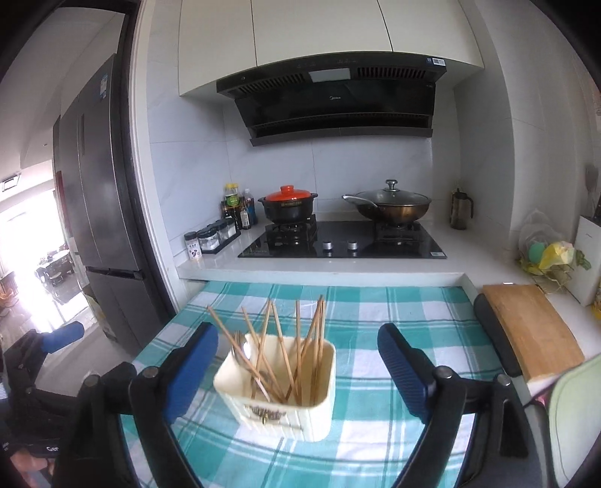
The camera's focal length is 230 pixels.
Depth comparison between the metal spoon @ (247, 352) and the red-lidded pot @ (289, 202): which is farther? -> red-lidded pot
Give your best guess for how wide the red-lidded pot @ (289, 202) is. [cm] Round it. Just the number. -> 20
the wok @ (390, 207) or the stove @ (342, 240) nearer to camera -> wok
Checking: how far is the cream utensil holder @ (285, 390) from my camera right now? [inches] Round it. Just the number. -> 14
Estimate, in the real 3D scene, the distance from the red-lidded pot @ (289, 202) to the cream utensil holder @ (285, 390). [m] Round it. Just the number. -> 0.68
